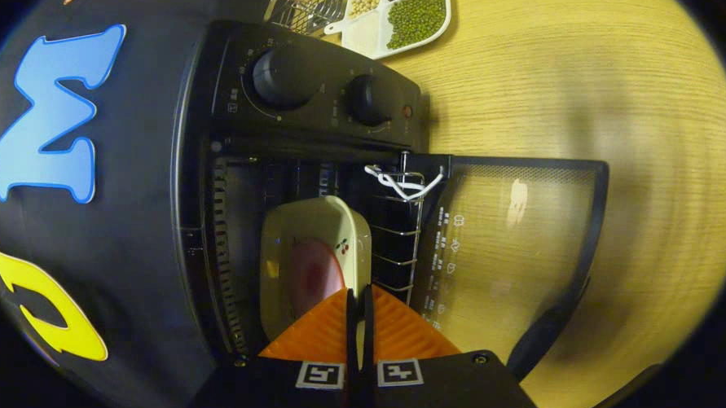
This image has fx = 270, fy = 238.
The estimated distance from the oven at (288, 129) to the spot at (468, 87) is 16 centimetres.
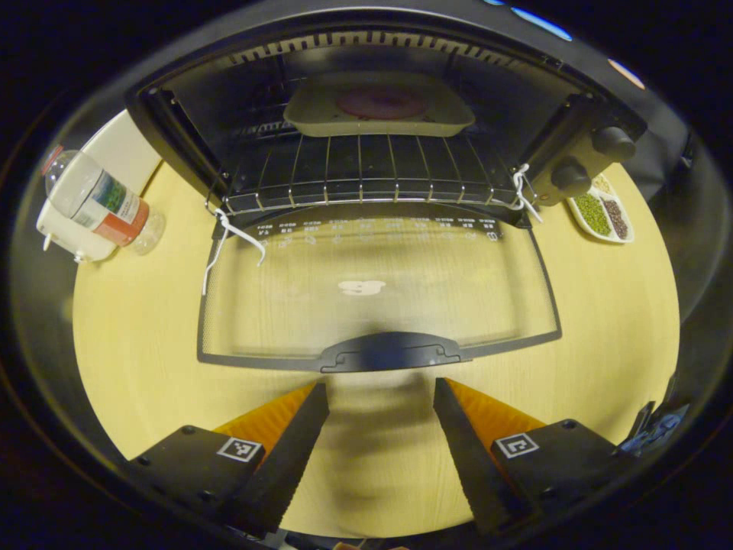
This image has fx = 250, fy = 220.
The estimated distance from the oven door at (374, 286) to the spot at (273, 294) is 8 centimetres.
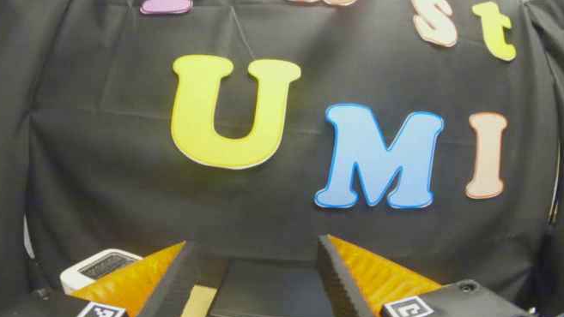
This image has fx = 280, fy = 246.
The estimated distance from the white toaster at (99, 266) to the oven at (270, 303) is 40 centimetres.
